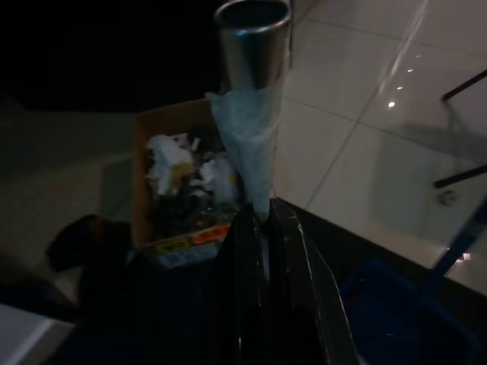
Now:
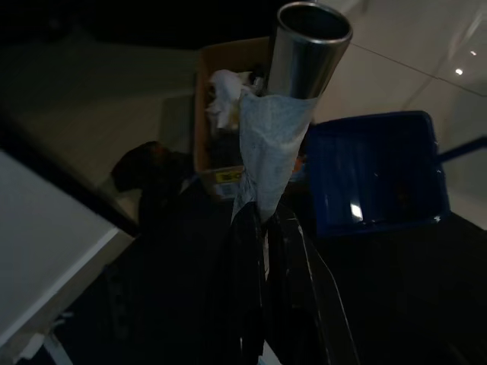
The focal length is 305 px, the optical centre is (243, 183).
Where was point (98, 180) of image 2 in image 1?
[32, 262]
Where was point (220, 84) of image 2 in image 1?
[157, 149]
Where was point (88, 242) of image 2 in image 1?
[16, 341]
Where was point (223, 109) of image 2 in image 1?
[162, 175]
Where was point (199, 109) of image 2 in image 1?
[137, 179]
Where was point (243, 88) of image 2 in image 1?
[180, 152]
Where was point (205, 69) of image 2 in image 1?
[142, 135]
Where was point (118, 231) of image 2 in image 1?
[54, 320]
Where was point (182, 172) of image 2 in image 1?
[124, 244]
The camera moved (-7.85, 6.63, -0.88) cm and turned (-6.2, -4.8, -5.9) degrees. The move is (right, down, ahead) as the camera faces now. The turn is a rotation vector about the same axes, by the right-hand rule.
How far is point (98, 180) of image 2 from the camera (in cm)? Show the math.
Match in image 1: (32, 262)
Lens distortion: small
Corrected for the turn = (32, 262) rotated by (6.2, 4.8, 5.9) degrees = (66, 205)
Shift in x = 66 − 98 = -32 px
Pixels from centre = 66 − 243 = -177 px
Depth = (focal length × move right − pixels from centre × move ahead) / shift = (305 × (-7.85) − (-177) × (-0.88)) / (-32) = (-2394.25 − 155.76) / (-32) = -2550.01 / (-32) = 79.7 cm
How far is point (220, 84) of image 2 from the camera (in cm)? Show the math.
Match in image 1: (157, 149)
Lens distortion: small
Corrected for the turn = (157, 149) rotated by (6.2, 4.8, 5.9) degrees = (188, 109)
Shift in x = 188 − 220 = -32 px
Pixels from centre = 188 − 243 = -55 px
Depth = (focal length × move right − pixels from centre × move ahead) / shift = (305 × (-7.85) − (-55) × (-0.88)) / (-32) = (-2394.25 − 48.4) / (-32) = -2442.65 / (-32) = 76.3 cm
